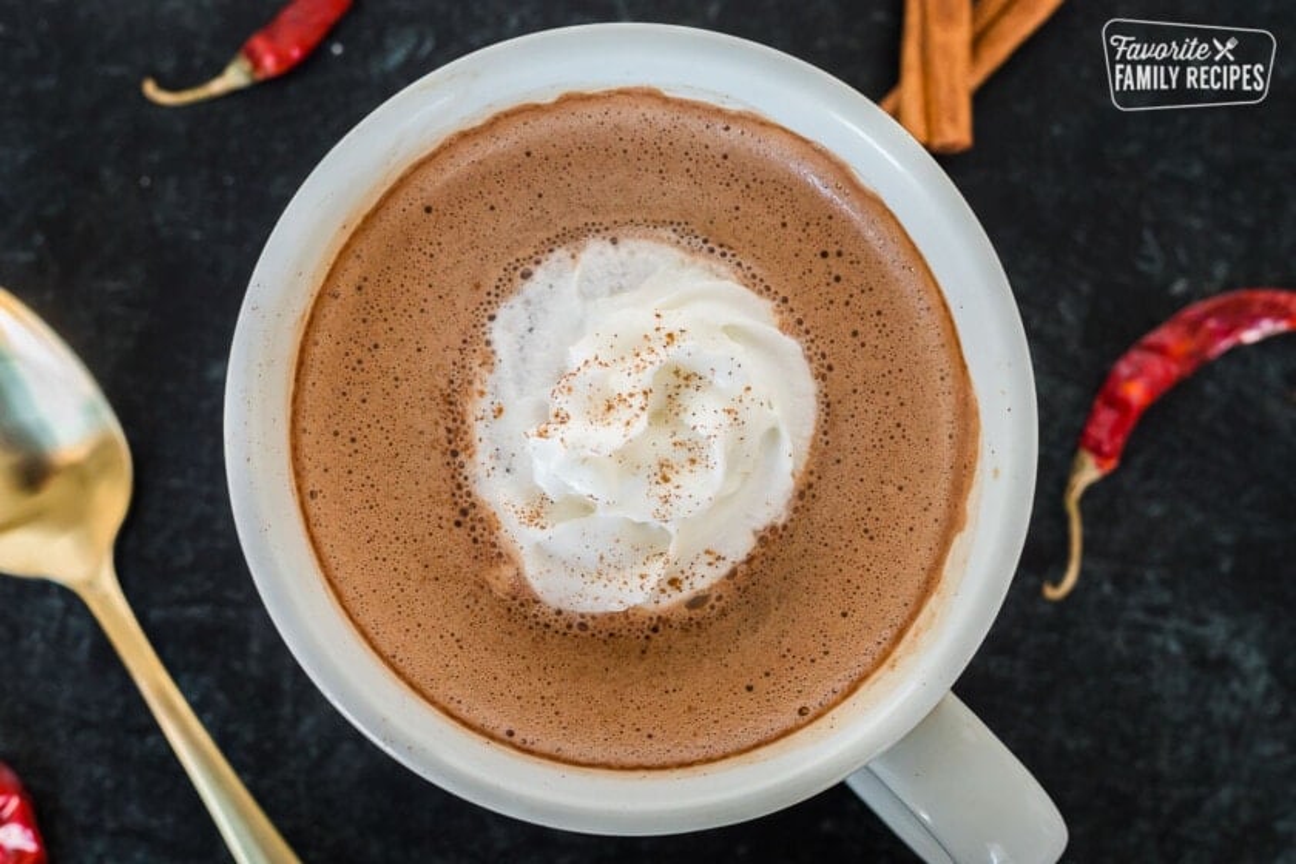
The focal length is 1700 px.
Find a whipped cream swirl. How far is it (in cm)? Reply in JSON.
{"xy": [637, 425], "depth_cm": 19.6}
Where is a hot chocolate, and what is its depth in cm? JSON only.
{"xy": [607, 418], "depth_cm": 19.7}
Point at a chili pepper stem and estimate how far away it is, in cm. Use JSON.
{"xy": [1073, 516], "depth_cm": 23.3}
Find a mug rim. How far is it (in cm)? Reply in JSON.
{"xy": [417, 715], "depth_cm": 20.4}
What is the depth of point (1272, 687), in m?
0.24
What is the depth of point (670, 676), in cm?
21.0
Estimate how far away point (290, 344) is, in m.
0.20
